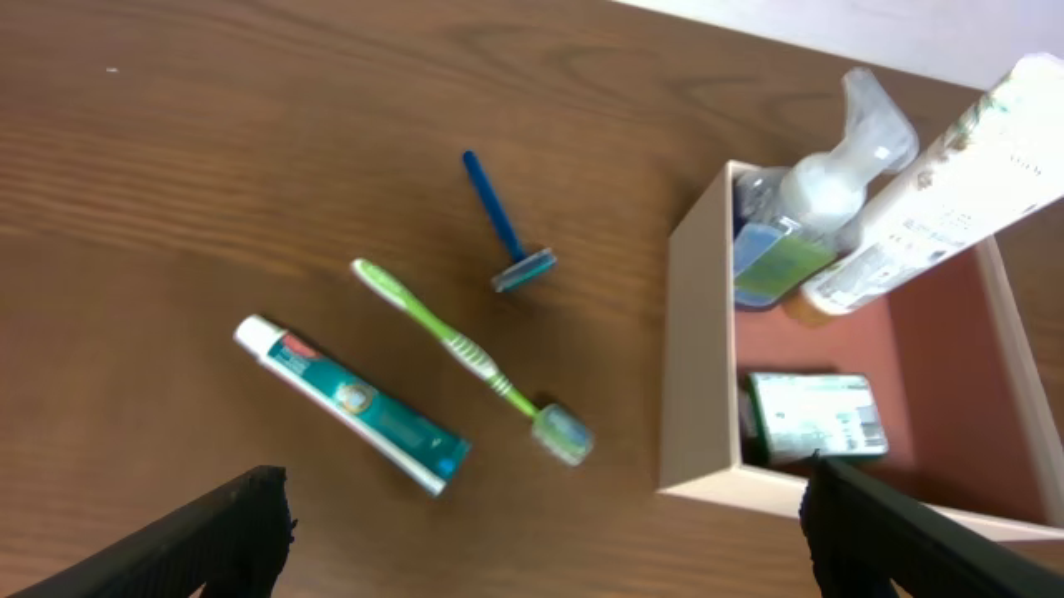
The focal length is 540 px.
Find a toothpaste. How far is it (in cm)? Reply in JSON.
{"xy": [416, 442], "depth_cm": 30.0}
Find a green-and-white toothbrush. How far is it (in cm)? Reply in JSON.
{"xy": [559, 431], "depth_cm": 31.0}
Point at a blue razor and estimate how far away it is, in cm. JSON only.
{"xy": [534, 264], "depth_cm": 36.4}
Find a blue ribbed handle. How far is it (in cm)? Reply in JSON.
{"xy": [477, 176], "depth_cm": 39.0}
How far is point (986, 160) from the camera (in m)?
0.261
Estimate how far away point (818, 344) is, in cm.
39.8
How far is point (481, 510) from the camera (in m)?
0.302
